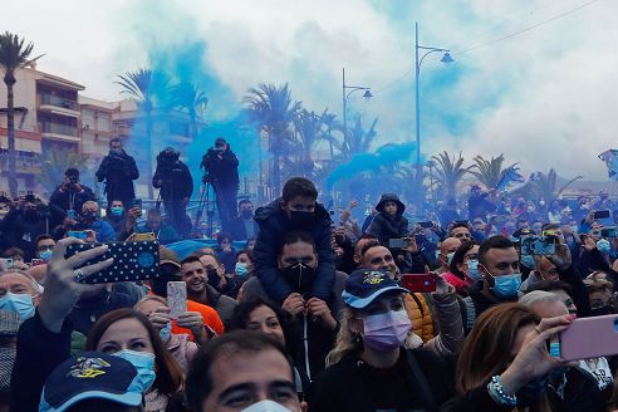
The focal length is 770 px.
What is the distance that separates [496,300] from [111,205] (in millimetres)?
11709

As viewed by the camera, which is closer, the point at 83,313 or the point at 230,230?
the point at 83,313

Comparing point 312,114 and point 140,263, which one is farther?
point 312,114

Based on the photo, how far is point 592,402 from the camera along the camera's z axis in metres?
3.48

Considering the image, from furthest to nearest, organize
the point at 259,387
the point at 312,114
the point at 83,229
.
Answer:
the point at 312,114, the point at 83,229, the point at 259,387

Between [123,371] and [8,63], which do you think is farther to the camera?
[8,63]

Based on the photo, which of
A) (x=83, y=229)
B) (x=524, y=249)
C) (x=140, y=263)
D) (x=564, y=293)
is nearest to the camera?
(x=140, y=263)

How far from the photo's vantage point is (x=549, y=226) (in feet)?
20.1

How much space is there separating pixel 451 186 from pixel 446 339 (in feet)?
180

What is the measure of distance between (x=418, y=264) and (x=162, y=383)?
16.9ft

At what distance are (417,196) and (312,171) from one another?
5588mm

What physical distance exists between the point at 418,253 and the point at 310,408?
5648 millimetres

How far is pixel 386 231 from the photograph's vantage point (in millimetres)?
9230

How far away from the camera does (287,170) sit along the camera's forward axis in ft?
123

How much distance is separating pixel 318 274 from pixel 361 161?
30254mm

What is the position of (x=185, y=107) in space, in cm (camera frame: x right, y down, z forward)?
(-403, -330, 2714)

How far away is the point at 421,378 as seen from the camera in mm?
3839

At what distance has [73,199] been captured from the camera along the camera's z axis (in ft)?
48.7

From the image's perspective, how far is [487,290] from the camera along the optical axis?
5.63 meters

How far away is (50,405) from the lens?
2.55 m

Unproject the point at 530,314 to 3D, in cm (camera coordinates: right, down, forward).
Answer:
(99, 49, 335)

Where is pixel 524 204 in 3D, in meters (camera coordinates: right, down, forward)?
(8.52, -0.08, 29.66)

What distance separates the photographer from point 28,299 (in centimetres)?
540
